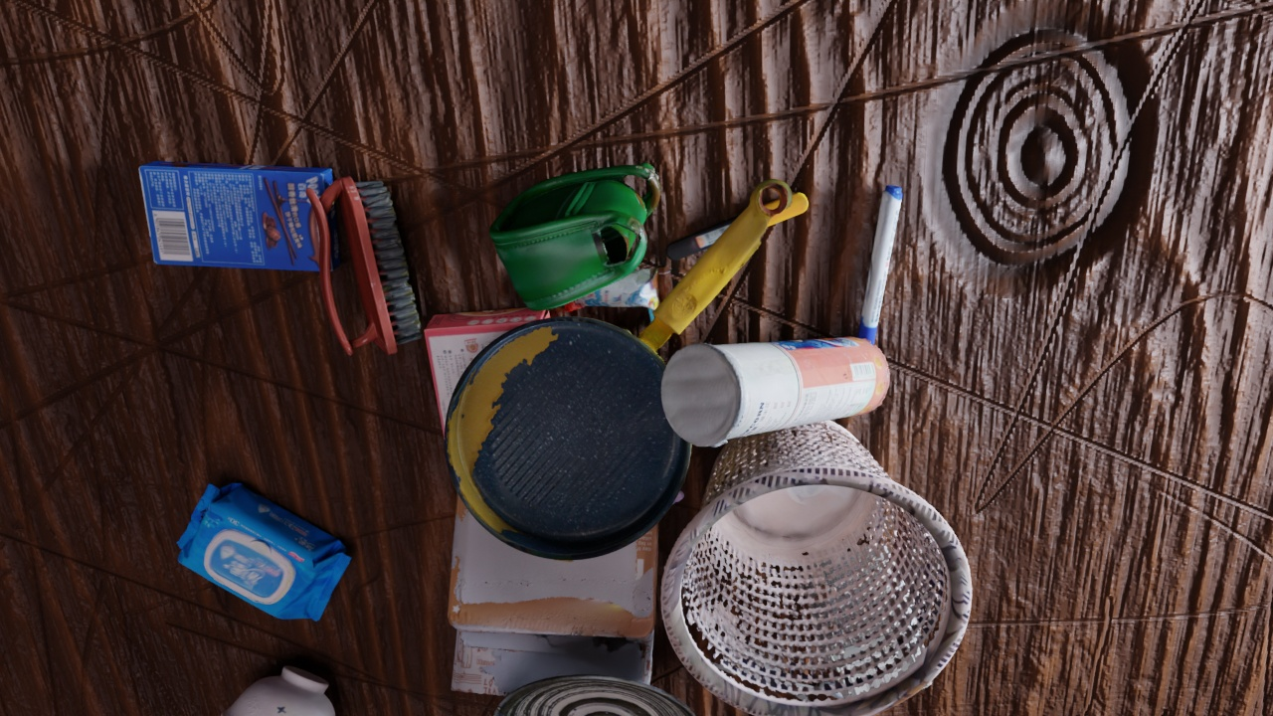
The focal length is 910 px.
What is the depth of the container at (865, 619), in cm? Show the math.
Endpoints: (862, 536), (862, 698)
Physical span ≈ 14.8 cm
Span in the image = 698 - 536 = 162 px
Depth = focal length · physical span / span in the image = 910 · 14.8 / 162 = 83.1 cm
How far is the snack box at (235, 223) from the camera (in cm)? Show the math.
Endpoints: (139, 174), (333, 181)
Physical span ≈ 16.5 cm
Span in the image = √((333 - 139)² + (181 - 174)²) = 194 px
Depth = focal length · physical span / span in the image = 910 · 16.5 / 194 = 77.4 cm
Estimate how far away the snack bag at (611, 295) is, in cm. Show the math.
Endpoints: (552, 309), (658, 305)
Physical span ≈ 8.9 cm
Span in the image = √((658 - 552)² + (309 - 305)²) = 106 px
Depth = focal length · physical span / span in the image = 910 · 8.9 / 106 = 76.4 cm
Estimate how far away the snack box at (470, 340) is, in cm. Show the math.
Endpoints: (546, 311), (441, 423)
Physical span ≈ 13.6 cm
Span in the image = √((546 - 441)² + (423 - 311)²) = 154 px
Depth = focal length · physical span / span in the image = 910 · 13.6 / 154 = 80.4 cm
